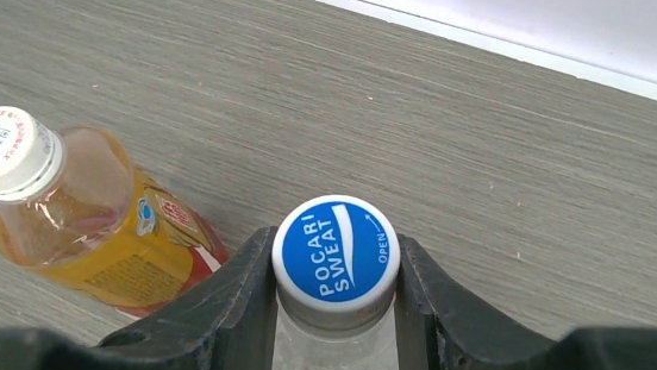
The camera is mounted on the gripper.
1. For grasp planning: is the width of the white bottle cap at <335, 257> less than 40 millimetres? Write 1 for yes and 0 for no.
1
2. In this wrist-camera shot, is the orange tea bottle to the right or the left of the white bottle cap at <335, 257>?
left
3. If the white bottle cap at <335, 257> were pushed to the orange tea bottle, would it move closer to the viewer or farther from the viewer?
farther
